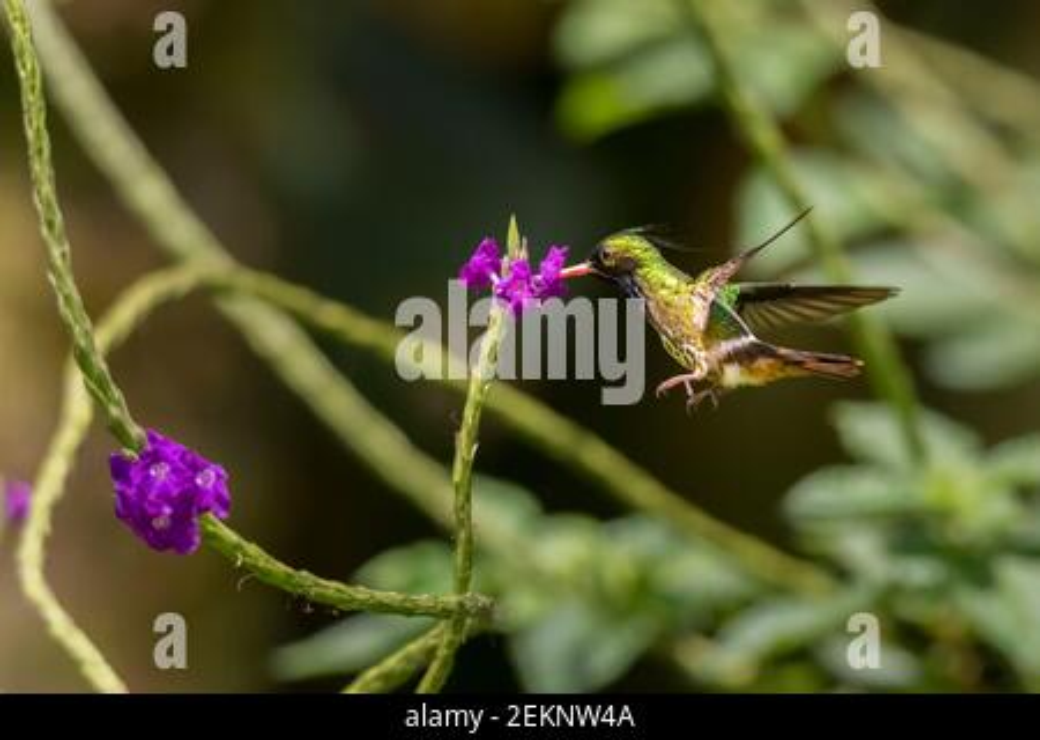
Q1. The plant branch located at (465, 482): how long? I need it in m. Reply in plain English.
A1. It's about 0.103 m long.

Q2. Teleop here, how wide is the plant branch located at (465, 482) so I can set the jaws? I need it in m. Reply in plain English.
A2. roughly 0.004 m

